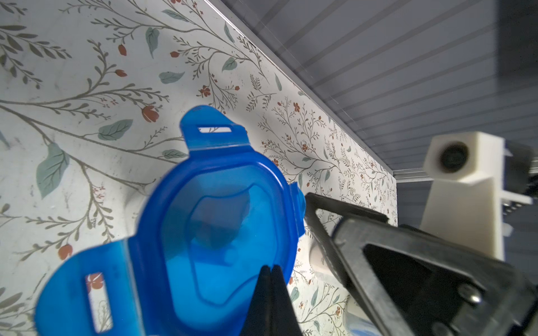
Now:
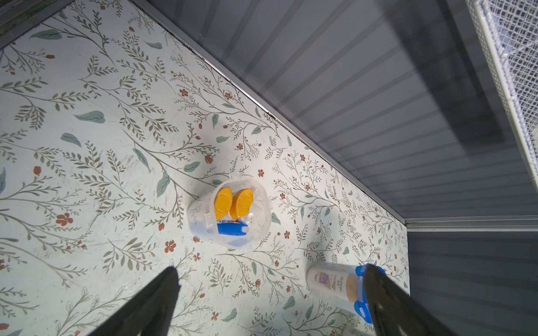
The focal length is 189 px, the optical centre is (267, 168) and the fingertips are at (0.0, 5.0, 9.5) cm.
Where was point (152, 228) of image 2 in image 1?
[42, 259]
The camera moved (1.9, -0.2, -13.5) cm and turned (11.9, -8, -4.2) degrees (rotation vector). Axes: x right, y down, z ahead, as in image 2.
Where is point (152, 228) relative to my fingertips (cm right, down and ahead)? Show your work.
Same point in image 1: (42, 259)
Lens distortion: small
With the camera's turn undone = (42, 259) rotated by (-11.9, 8, 4.2) degrees = (71, 278)
Shift in x = 71 - 152 = -81 px
Pixels from centre = 71 - 267 = -196 px
Depth = (focal length · move right - pixels from centre · move ahead) / shift = (189 · 1.9 - (-196) · (-13.5)) / (-81) = (359.1 - 2646) / (-81) = -2286.9 / (-81) = 28.2 cm
Right of the camera ≈ -17.3 cm
Down from the camera ≈ 8.5 cm
Offset = (right, down, depth) - fingertips = (-17.3, 8.5, 28.2) - (0.0, 5.0, 9.5) = (-17.3, 3.5, 18.7) cm
Between the fingers? no
